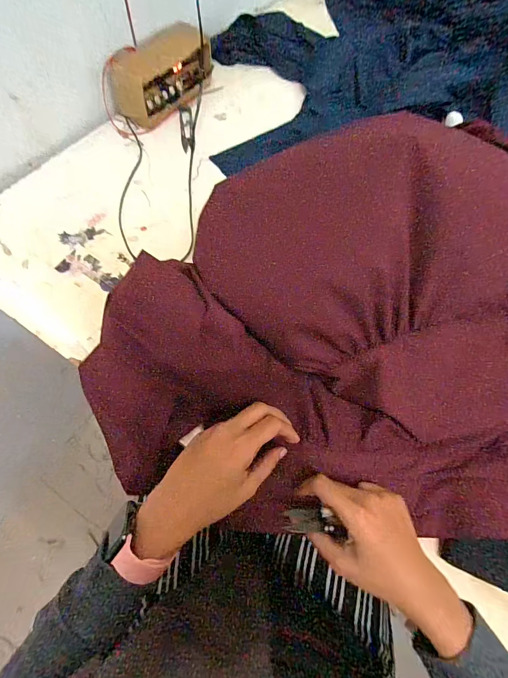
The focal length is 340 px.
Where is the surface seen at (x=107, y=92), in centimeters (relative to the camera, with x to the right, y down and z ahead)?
(-23.8, -40.1, 54.9)

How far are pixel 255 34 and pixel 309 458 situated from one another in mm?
785

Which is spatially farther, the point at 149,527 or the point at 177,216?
the point at 177,216

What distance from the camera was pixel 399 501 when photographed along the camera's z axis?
33.0 centimetres

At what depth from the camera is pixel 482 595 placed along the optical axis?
33.1 cm

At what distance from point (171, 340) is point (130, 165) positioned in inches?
13.43

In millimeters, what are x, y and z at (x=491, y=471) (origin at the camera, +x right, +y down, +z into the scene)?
(264, 148, 375)

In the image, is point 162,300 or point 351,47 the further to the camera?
point 351,47

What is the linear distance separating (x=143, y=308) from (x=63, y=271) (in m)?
0.18

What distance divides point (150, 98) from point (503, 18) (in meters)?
0.66

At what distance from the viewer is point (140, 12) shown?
1.915ft

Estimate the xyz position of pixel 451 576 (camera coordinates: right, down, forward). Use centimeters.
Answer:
(19.5, 23.4, 33.3)

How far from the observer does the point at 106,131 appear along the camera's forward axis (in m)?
0.57

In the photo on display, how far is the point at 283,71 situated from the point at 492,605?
2.880ft

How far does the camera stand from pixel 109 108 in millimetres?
561

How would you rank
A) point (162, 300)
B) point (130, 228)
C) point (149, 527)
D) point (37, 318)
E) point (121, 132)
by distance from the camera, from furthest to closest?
point (121, 132), point (130, 228), point (37, 318), point (162, 300), point (149, 527)

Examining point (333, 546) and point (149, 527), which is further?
point (333, 546)

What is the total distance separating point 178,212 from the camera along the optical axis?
1.687 feet

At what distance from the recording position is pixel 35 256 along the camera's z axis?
1.532 ft

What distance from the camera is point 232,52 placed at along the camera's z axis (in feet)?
2.16

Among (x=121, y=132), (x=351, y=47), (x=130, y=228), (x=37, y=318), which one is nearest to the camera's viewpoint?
(x=37, y=318)

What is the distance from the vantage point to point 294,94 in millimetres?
629

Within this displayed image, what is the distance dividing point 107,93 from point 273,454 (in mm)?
614
